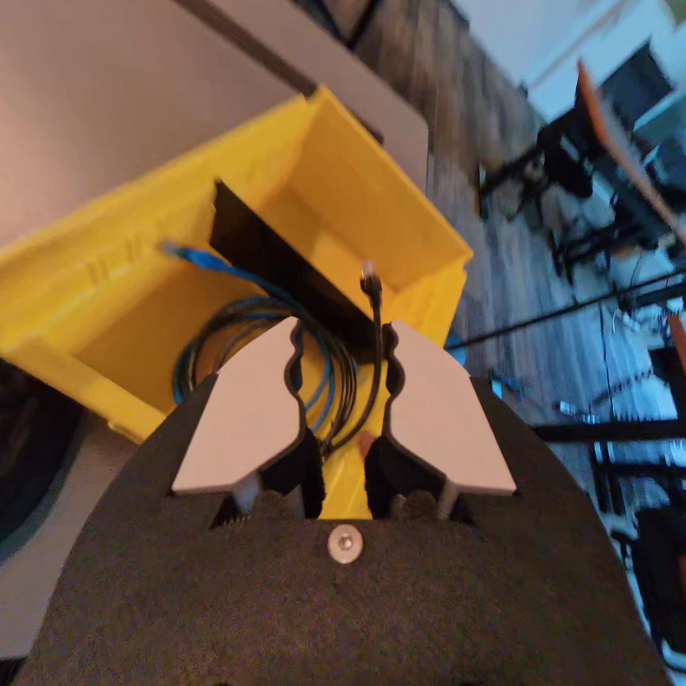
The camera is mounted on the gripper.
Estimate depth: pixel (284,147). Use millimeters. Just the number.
262
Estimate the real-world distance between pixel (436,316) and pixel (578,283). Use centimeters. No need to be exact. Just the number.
331
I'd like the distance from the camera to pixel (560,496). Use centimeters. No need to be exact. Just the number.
6
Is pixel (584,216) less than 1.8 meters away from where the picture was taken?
No.
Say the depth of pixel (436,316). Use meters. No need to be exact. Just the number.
0.27
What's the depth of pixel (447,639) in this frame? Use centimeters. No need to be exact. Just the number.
4
